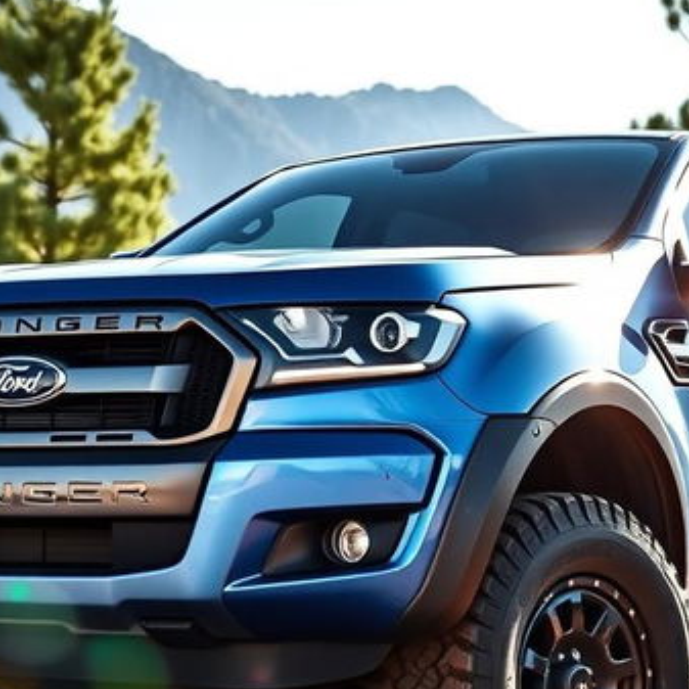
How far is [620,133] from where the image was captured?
5903 millimetres

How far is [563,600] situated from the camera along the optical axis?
4589mm

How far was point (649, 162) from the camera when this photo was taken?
223 inches

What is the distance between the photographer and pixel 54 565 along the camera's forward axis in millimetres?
4397

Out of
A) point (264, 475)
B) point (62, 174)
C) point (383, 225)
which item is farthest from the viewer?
point (62, 174)

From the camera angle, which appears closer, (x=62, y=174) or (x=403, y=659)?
(x=403, y=659)

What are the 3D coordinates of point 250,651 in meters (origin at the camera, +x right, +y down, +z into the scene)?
(-0.20, 0.65, 4.27)

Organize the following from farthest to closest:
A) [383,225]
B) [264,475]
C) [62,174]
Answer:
1. [62,174]
2. [383,225]
3. [264,475]

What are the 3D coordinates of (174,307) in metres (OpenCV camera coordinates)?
(-0.37, -0.08, 4.33)

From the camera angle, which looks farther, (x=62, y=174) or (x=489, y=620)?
(x=62, y=174)

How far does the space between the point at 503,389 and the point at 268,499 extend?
592 mm

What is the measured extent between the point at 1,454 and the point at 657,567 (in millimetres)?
1565

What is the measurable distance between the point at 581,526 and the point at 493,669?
1.48 ft

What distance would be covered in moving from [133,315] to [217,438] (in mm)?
349

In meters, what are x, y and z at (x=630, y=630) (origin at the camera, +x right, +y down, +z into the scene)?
(0.69, 0.69, 4.76)

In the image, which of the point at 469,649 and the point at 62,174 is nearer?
the point at 469,649

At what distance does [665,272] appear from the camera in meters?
5.23

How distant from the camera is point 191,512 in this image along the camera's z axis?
4203mm

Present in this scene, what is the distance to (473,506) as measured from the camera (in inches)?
167

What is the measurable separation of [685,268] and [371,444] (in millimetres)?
1407

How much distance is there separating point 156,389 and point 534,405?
2.75 feet

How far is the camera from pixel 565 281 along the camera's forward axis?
15.7 feet

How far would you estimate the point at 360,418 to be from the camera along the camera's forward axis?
165 inches
